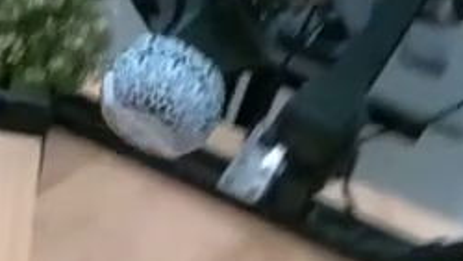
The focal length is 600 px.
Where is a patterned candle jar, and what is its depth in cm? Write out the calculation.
Location: (165, 82)
Edges: (110, 69), (218, 123)
Size in pixels = sqrt((218 - 110)^2 + (123 - 69)^2) = 121 px
True size: about 6.4 cm
Distance from the camera = focal length * true size / size in pixels = 600 * 6.4 / 121 = 31.7 cm
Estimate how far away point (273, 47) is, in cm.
33.5
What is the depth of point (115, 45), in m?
0.644
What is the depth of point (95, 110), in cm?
78.0
